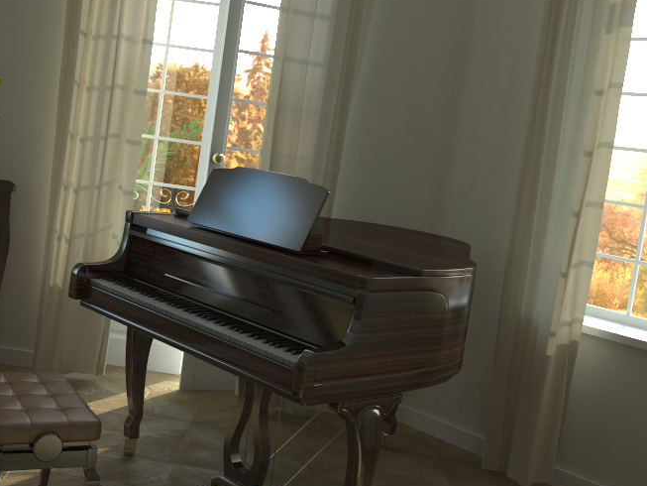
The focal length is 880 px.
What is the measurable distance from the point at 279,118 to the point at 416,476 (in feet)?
6.65

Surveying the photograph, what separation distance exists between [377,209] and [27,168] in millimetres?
2111

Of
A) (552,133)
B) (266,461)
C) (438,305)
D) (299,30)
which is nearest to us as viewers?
(438,305)

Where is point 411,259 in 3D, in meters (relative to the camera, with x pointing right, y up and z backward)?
(0.34, -0.06, -3.45)

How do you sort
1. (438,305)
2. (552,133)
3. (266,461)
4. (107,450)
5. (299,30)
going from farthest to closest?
1. (299,30)
2. (552,133)
3. (107,450)
4. (266,461)
5. (438,305)

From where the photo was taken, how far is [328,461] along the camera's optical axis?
178 inches

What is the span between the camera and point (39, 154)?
5145 millimetres

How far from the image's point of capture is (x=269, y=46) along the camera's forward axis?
5221 mm

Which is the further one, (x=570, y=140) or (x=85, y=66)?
(x=85, y=66)

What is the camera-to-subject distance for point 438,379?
133 inches

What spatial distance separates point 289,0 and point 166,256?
1865mm

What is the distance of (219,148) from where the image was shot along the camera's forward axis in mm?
5156

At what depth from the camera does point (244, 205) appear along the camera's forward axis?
142 inches

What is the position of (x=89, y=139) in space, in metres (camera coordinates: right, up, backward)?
(-1.34, 0.59, -4.95)

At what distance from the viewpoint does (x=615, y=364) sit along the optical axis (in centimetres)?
446

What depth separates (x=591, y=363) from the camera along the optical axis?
14.9ft

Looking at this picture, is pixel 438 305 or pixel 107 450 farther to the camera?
pixel 107 450

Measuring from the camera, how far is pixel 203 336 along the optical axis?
10.7 ft

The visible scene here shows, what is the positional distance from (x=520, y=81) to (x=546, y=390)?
1650 millimetres

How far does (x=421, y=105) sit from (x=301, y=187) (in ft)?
6.27

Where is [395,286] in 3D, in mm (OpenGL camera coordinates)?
(249, -148, -3082)

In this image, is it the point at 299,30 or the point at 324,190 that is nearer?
the point at 324,190

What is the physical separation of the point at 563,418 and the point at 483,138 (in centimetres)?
157
